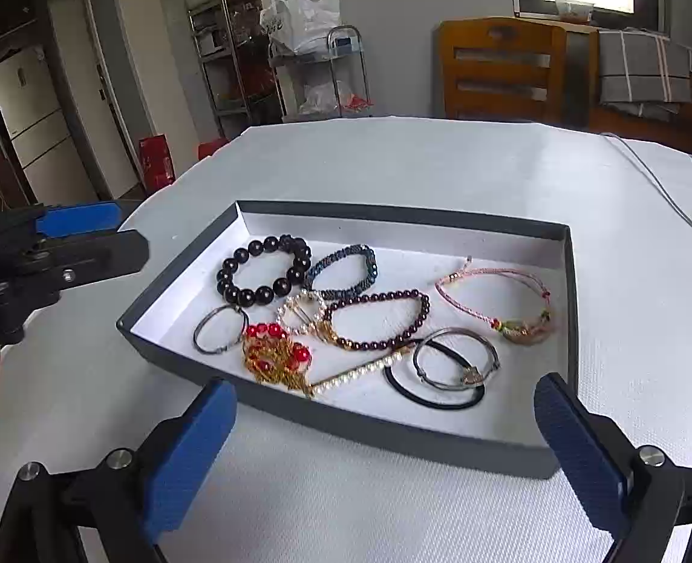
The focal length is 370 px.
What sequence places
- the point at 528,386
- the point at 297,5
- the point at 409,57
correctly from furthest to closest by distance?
the point at 409,57
the point at 297,5
the point at 528,386

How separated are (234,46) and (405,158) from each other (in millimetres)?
2223

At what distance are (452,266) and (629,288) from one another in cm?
14.4

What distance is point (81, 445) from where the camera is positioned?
0.211 meters

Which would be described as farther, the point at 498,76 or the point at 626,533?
the point at 498,76

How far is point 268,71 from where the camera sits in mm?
2216

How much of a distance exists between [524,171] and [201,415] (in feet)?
1.335

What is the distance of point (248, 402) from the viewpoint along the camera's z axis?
0.213 m

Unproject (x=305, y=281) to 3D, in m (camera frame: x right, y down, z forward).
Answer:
(-0.032, 0.000, 0.288)

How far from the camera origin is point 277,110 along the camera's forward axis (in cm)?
246.4

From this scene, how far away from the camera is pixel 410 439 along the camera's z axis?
0.511 ft

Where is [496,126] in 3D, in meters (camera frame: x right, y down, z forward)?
(0.221, -0.232, 0.489)

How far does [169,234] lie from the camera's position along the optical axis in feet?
1.389

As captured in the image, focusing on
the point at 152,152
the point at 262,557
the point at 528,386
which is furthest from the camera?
the point at 152,152

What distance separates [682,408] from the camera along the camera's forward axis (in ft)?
0.473

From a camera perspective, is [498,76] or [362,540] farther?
[498,76]

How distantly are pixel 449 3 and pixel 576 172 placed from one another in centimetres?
99.5

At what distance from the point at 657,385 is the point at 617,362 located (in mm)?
33

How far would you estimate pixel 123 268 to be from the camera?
137 mm

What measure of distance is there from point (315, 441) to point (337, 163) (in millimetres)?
368

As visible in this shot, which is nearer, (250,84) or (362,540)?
(362,540)

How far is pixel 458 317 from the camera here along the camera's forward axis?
23.8 cm

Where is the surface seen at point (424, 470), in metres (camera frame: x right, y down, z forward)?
(0.038, 0.097, 0.169)
